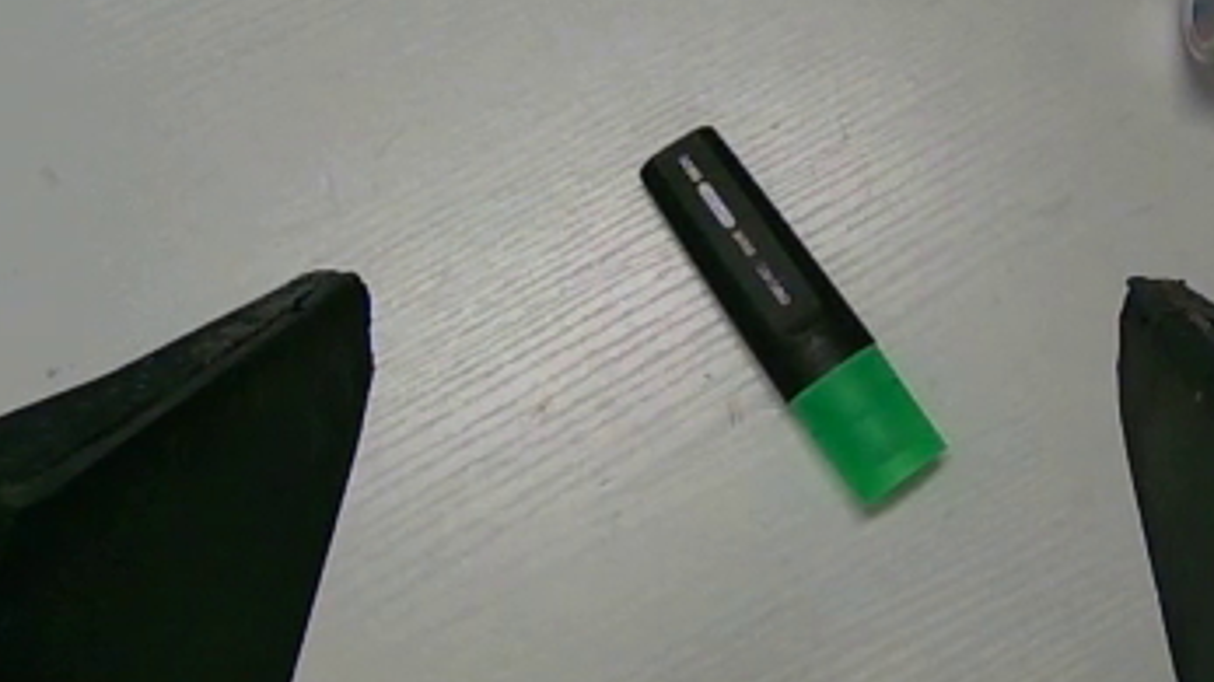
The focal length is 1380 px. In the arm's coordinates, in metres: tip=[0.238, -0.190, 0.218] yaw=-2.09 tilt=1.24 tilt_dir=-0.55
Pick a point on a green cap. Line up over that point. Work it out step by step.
Green cap: pixel (862, 417)
Going straight down, the gripper lands at: (697, 503)
Gap right in the picture ≈ 0.039 m
Gap up in the picture ≈ 0.020 m
Picture right, in the arm's axes = (cos(yaw), sin(yaw)) = (cos(-2.09), sin(-2.09)) = (-0.496, -0.868)
Picture up, in the arm's axes = (-sin(yaw), cos(yaw)) = (0.868, -0.496)
Move = gap right × picture right + gap up × picture up = 0.039 × (-0.496, -0.868) + 0.020 × (0.868, -0.496) = (-0.002, -0.044) m
Target = tip + move = (0.238, -0.190) + (-0.002, -0.044) = (0.236, -0.234) m
Distance to move = √((-0.002)² + (-0.044)²) = 0.044 m
Lined up before moving (within 0.02 m)? 0.044 ≥ 0.02, so no
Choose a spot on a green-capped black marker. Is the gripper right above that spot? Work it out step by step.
Green-capped black marker: pixel (792, 316)
Going straight down, the gripper lands at: (697, 503)
Gap right in the picture ≈ 0.023 m
Gap up in the picture ≈ 0.045 m
Picture right, in the arm's axes = (cos(yaw), sin(yaw)) = (cos(-2.09), sin(-2.09)) = (-0.496, -0.868)
Picture up, in the arm's axes = (-sin(yaw), cos(yaw)) = (0.868, -0.496)
Move = gap right × picture right + gap up × picture up = 0.023 × (-0.496, -0.868) + 0.045 × (0.868, -0.496) = (0.028, -0.042) m
Target = tip + move = (0.238, -0.190) + (0.028, -0.042) = (0.266, -0.232) m
Distance to move = √(0.028² + (-0.042)²) = 0.050 m
Lined up (within 0.02 m)? 0.050 ≥ 0.02, so no
